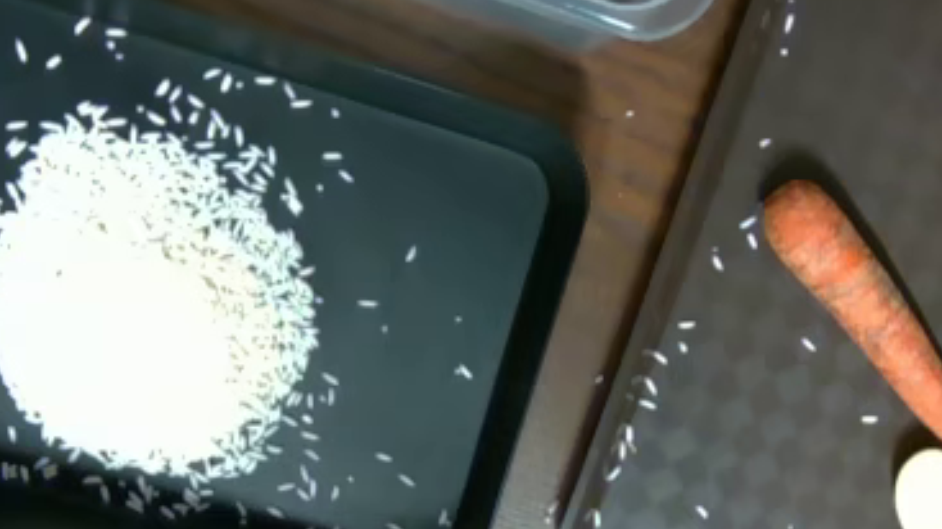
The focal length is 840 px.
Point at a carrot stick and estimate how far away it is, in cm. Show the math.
Location: (825, 252)
Edge pixels: (852, 338), (904, 299)
Apparent size = sqrt((904 - 852)**2 + (338 - 299)**2) = 65 px
Physical size ~ 2.3 cm
Depth = focal length * physical size / apparent size = 840 * 2.3 / 65 = 29.7 cm
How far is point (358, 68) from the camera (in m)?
0.286
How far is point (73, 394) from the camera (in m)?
0.298
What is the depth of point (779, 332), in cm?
31.8
